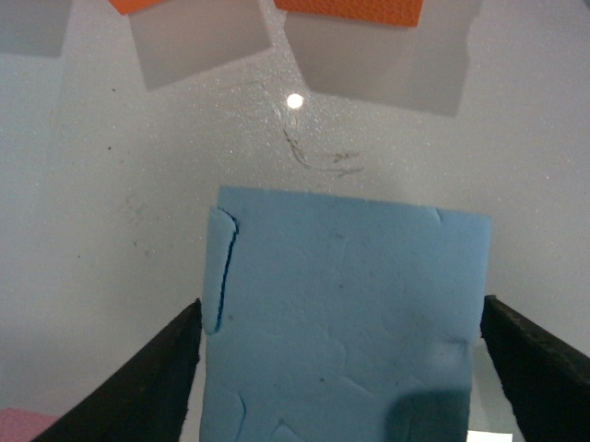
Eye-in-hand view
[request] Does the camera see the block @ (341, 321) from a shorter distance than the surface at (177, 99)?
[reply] yes
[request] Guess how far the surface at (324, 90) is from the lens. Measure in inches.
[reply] 5.9 inches
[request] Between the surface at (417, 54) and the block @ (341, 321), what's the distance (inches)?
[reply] 4.7 inches
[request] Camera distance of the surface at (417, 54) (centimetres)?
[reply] 14.6 centimetres
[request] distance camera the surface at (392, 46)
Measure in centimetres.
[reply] 14.8 centimetres
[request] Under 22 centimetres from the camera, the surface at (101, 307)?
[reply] yes
